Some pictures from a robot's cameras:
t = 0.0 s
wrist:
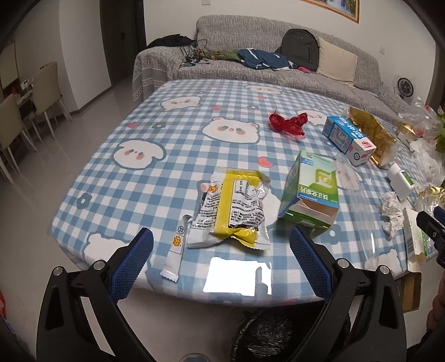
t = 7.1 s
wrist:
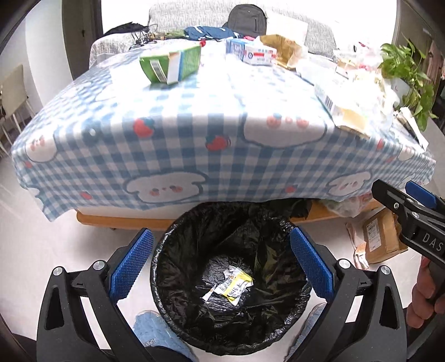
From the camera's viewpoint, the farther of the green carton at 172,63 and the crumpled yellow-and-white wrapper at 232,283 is the crumpled yellow-and-white wrapper.
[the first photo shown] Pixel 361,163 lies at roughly 0.25 m from the camera.
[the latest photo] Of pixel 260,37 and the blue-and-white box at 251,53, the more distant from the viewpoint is pixel 260,37.
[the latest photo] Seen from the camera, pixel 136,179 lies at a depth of 0.21 m.
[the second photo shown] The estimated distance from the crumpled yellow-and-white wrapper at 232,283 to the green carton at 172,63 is 0.52 m.
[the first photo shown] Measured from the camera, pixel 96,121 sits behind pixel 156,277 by 1.36 m.
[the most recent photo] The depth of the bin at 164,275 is 0.26 m.
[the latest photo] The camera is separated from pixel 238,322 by 0.27 m.
